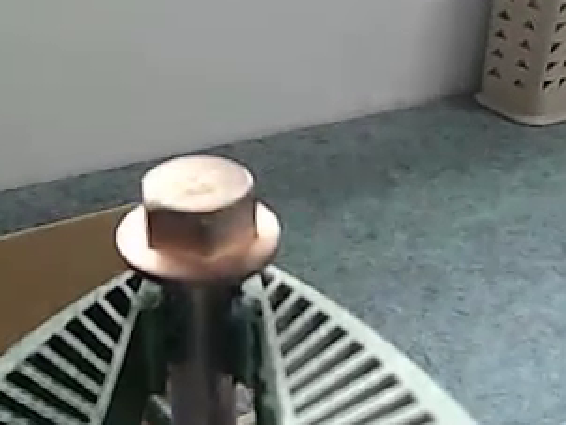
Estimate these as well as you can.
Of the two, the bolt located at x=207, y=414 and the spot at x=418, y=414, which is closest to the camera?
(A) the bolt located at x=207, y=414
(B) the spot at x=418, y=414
B
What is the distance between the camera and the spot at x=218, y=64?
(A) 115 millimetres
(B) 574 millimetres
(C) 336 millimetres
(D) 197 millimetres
B
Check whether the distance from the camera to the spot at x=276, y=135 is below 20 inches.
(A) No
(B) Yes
A
